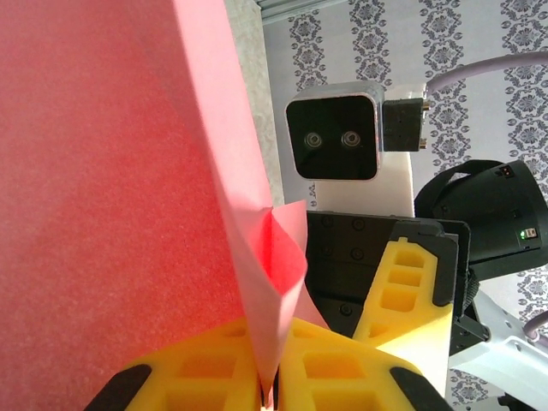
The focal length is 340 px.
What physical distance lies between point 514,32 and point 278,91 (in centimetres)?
46.0

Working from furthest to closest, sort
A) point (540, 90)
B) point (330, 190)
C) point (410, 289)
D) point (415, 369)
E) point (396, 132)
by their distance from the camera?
point (540, 90) → point (330, 190) → point (396, 132) → point (410, 289) → point (415, 369)

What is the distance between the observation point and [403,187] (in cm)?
15.9

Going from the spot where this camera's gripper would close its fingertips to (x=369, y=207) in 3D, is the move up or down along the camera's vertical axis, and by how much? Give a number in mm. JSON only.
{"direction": "up", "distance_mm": 35}

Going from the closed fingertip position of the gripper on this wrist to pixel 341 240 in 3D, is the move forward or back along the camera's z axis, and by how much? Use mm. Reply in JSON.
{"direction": "forward", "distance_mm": 76}

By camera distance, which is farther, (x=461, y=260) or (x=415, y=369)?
(x=461, y=260)

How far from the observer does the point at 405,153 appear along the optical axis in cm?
15.5

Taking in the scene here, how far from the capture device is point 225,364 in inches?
2.70

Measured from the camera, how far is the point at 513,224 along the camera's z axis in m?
0.197

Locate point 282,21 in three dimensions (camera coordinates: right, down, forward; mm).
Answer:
(31, -421, 755)

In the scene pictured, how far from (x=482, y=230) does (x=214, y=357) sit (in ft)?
0.645

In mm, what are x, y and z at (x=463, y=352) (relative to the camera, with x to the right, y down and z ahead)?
(153, 113, 262)

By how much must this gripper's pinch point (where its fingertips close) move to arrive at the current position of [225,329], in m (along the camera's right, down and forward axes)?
(-0.011, -0.006, -0.014)

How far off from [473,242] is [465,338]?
0.089 metres

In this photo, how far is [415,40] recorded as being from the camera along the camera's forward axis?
67.0 cm

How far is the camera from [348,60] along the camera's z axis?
2.351 ft

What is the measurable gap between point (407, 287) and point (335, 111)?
0.081 m

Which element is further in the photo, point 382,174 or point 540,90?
point 540,90

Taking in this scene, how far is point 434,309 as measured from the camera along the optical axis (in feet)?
0.344

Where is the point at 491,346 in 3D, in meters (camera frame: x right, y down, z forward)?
(0.172, 0.106, 0.256)

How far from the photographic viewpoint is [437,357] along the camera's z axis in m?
0.103

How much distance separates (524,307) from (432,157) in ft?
1.077

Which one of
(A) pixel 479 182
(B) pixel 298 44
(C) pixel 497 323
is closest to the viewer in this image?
(A) pixel 479 182

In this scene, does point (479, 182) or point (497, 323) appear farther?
point (497, 323)

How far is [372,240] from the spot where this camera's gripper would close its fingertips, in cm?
8.7

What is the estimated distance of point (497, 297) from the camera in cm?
63.3

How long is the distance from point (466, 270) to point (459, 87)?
24.98 inches
